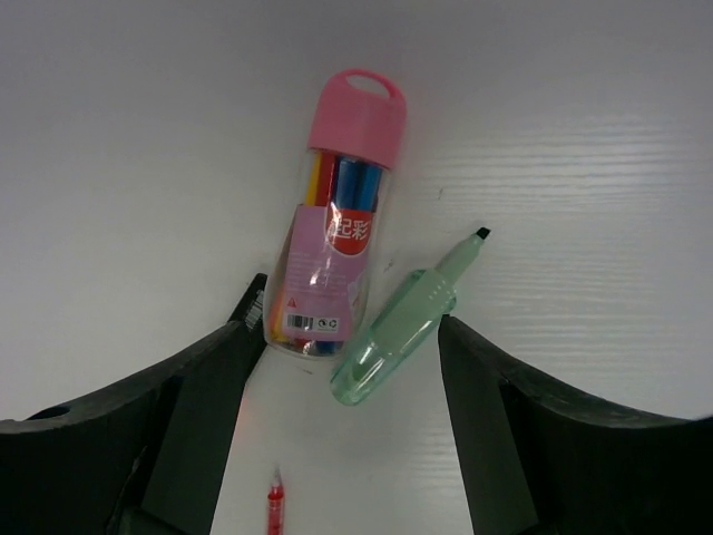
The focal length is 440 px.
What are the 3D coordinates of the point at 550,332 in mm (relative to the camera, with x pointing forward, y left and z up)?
(221, -97, -31)

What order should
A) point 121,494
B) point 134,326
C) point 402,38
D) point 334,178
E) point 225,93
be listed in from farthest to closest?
1. point 134,326
2. point 225,93
3. point 402,38
4. point 334,178
5. point 121,494

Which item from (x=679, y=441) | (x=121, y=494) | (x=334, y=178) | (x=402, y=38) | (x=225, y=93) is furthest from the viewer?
(x=225, y=93)

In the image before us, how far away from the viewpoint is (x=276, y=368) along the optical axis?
0.251 m

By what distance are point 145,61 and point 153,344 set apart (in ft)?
0.546

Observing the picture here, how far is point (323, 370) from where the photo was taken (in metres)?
0.246

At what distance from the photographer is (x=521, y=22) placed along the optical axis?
8.40 inches

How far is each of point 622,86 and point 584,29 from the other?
33 millimetres

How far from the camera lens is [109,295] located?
0.268 meters

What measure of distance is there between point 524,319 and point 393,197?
0.299ft

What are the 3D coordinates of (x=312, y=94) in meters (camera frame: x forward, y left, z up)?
(0.235, 0.025, 0.095)

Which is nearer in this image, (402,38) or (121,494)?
(121,494)

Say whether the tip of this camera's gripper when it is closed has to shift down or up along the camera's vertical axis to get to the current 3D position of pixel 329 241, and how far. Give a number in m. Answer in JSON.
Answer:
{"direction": "up", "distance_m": 0.032}

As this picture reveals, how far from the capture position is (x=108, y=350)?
27.1 cm

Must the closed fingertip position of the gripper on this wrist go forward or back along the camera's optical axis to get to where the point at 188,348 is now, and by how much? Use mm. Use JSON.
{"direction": "back", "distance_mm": 36}

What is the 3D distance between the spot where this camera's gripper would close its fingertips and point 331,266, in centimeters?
5.4

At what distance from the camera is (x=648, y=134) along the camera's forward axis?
0.206m

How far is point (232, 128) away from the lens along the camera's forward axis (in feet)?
0.805

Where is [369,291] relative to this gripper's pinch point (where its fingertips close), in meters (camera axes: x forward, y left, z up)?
(0.088, -0.011, 0.008)

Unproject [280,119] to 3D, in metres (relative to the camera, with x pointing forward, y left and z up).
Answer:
(0.240, 0.043, 0.082)

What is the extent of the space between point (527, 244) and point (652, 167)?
0.220 feet

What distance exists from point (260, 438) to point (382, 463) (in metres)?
0.073

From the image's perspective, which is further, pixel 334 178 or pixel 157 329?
pixel 157 329

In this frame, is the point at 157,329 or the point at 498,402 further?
the point at 157,329

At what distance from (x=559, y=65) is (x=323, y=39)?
0.120m

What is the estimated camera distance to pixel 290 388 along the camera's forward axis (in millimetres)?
250

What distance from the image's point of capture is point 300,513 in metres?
0.255
